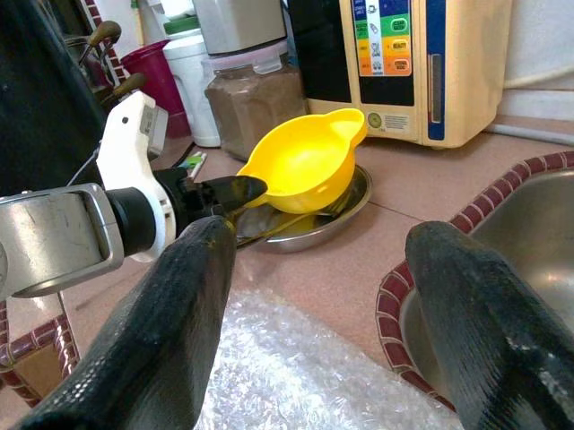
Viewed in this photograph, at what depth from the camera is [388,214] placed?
349 mm

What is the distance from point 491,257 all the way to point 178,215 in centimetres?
21.4

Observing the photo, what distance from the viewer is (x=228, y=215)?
29.8cm

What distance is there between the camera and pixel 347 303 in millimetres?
262

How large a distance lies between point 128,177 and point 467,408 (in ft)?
0.772

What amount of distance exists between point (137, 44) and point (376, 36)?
24.04 inches

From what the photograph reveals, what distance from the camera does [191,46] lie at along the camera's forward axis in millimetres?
534

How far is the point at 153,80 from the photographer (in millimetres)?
661

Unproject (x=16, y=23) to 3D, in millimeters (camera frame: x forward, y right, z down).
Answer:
(343, -258, -178)

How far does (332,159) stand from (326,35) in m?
0.174

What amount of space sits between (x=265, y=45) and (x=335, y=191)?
255 mm

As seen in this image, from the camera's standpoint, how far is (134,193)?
239mm

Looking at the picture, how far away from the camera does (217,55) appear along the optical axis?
0.489 m

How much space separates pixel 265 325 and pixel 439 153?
1.067 feet

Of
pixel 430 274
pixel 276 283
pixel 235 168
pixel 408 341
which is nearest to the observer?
pixel 430 274

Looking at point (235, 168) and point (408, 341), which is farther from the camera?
point (235, 168)

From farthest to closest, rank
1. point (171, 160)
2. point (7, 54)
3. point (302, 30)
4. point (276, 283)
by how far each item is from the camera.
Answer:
point (171, 160)
point (302, 30)
point (7, 54)
point (276, 283)

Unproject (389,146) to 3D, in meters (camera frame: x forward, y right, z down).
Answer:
(0.474, 0.133, -0.085)

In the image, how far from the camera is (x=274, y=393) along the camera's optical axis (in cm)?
17.5

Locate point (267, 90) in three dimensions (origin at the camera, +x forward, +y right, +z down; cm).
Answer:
(46.4, -2.6, -15.4)

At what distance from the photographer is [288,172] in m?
0.386

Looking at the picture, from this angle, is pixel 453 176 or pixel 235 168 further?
pixel 235 168

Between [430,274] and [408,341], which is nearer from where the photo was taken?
[430,274]
